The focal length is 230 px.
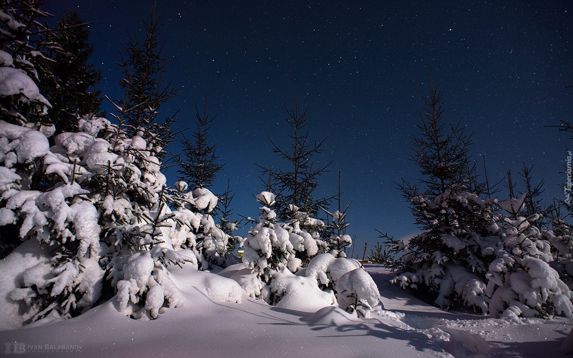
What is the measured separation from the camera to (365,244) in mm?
13656

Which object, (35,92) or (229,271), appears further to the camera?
(229,271)

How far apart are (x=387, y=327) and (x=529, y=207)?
13.7 meters

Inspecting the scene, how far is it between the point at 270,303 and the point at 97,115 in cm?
1013

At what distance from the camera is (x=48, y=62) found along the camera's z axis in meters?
5.00

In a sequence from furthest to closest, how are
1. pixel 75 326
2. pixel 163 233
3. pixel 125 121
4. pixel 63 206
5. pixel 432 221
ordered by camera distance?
pixel 432 221, pixel 125 121, pixel 163 233, pixel 63 206, pixel 75 326

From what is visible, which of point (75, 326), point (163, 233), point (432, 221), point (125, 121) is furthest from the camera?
point (432, 221)

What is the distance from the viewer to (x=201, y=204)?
6734mm

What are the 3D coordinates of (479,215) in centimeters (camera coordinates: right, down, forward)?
(703, 134, 848)

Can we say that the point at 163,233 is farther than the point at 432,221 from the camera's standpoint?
No

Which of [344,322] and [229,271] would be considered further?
[229,271]

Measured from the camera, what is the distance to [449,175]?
9.04 meters

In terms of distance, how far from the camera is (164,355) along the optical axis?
2.20m

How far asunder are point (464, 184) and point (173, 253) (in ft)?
32.9

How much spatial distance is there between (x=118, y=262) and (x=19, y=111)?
2877 millimetres

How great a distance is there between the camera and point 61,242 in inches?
124

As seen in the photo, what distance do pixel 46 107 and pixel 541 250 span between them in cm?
1210

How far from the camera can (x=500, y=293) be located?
17.7 feet

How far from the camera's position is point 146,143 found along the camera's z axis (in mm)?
5375

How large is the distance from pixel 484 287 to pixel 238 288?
23.5 ft

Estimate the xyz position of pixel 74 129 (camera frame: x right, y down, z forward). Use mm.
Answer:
(-8673, -2031, 9531)

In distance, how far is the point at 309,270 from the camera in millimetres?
5387

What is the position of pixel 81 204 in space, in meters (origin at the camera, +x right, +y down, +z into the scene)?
(-2.87, 0.36, 3.26)
